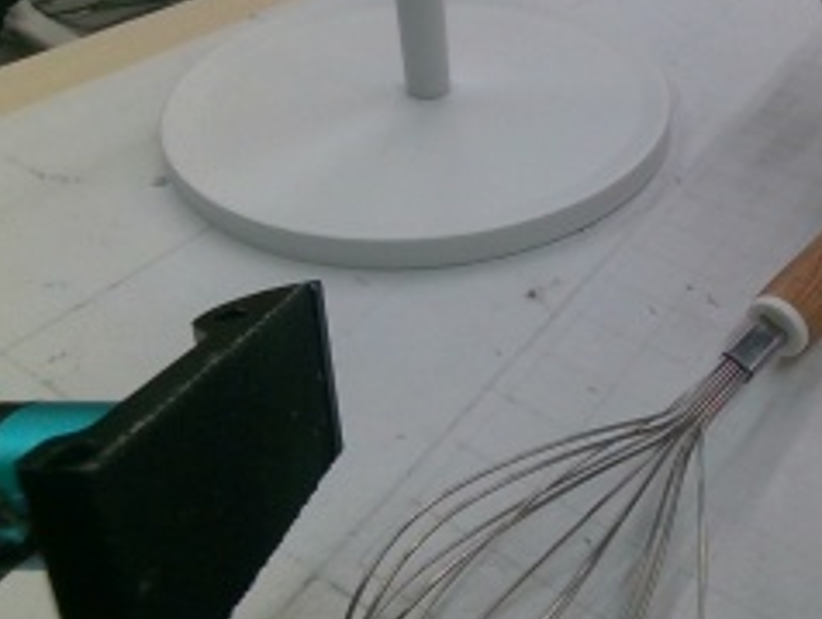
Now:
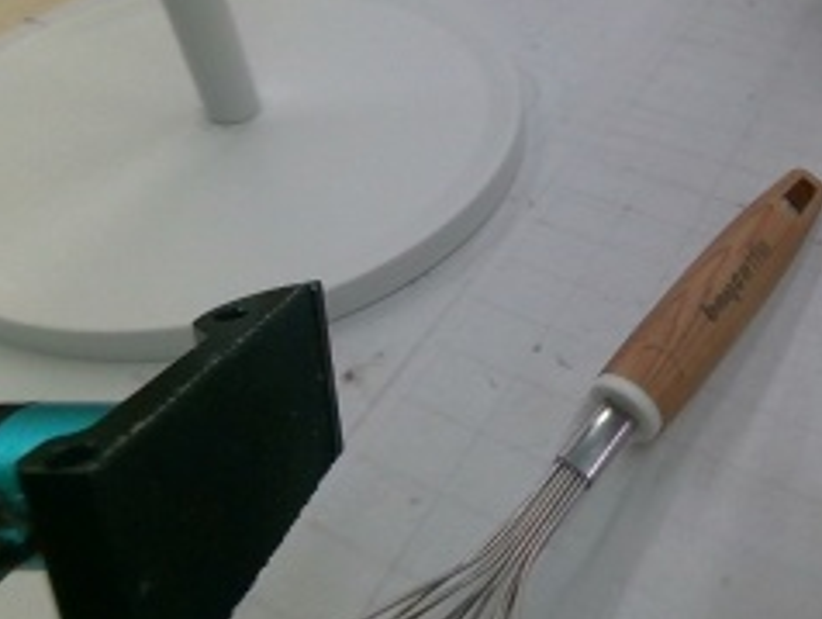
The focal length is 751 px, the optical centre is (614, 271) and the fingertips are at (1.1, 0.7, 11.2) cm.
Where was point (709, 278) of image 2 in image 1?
out of view
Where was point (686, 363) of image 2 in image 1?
out of view
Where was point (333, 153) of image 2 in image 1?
[511, 127]
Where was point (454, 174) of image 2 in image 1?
[615, 150]
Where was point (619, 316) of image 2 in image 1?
[760, 269]
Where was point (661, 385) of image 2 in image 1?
[809, 309]
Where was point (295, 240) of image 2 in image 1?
[481, 189]
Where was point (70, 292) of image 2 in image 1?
[306, 209]
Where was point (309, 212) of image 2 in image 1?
[493, 169]
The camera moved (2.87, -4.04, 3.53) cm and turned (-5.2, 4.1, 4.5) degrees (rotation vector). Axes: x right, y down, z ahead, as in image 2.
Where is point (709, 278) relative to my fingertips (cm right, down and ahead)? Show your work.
In image 1: out of view, so can't triangulate
Estimated depth ≈ 20.9 cm
Right of the camera = (x - centre x) × depth / focal length = (709 - 614) × 20.9 / 751 = 2.6 cm
Down from the camera = (y - centre y) × depth / focal length = (278 - 271) × 20.9 / 751 = 0.2 cm
From the fingertips = (right, down, depth) - fingertips = (2.6, 0.2, 20.9) - (1.1, 0.7, 11.2) = (1.5, -0.5, 9.7) cm
Between the fingers? no
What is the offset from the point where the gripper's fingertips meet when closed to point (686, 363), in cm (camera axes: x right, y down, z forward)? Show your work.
In image 1: out of view, so can't triangulate
Estimated depth ≈ 19.0 cm
Right of the camera = (x - centre x) × depth / focal length = (686 - 614) × 19.0 / 751 = 1.8 cm
Down from the camera = (y - centre y) × depth / focal length = (363 - 271) × 19.0 / 751 = 2.3 cm
From the fingertips = (right, down, depth) - fingertips = (1.8, 2.3, 19.0) - (1.1, 0.7, 11.2) = (0.7, 1.6, 7.8) cm
Between the fingers? no
